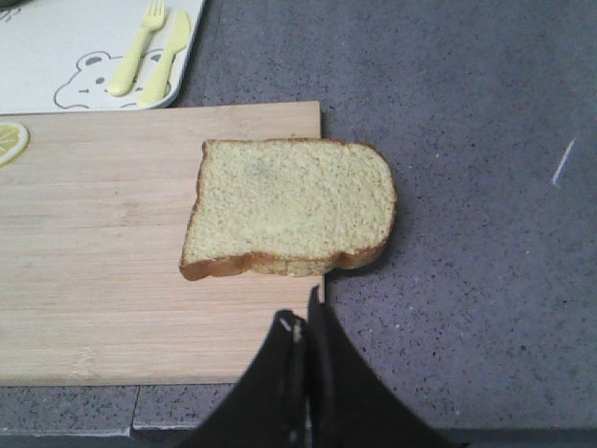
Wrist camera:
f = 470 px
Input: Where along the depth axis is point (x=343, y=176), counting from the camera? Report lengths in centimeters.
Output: The estimated depth of point (x=343, y=176) from the camera is 33.4 centimeters.
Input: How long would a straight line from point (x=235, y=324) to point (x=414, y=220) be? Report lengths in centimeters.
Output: The distance of point (x=235, y=324) from point (x=414, y=220) is about 15.0 centimeters.
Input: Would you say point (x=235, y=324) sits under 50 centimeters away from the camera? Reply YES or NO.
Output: YES
